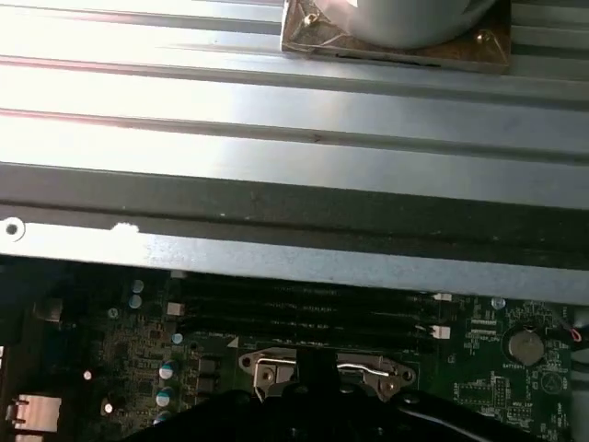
Input: Which is farther out, point [300, 254] or point [34, 339]?
Output: point [34, 339]
Input: Find the depth of point [101, 312]. I need it in centimeters.
Output: 21.7 cm
Input: Checking: how far is point [64, 364] from my camera right now? I need it in centimeters.
Output: 20.8 cm
Input: depth from camera for point [415, 159]
I need it in centimeters.
Output: 24.9 cm
